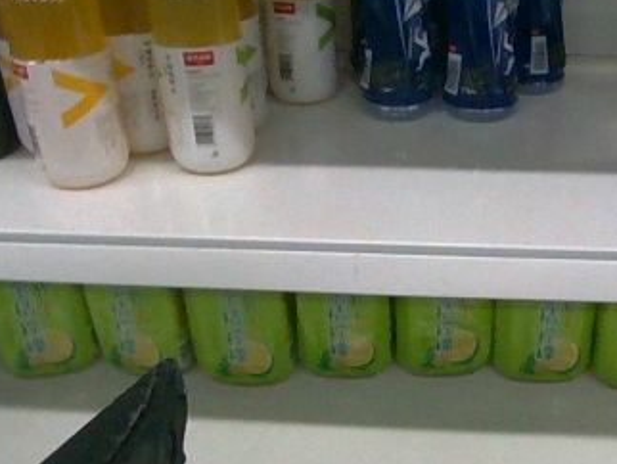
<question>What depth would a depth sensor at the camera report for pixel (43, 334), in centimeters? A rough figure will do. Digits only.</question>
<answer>79</answer>
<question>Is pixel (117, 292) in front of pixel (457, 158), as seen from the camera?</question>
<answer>Nope</answer>
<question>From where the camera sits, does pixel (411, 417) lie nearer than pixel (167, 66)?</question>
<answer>Nope</answer>
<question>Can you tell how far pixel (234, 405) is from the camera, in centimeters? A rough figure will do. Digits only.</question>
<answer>76</answer>
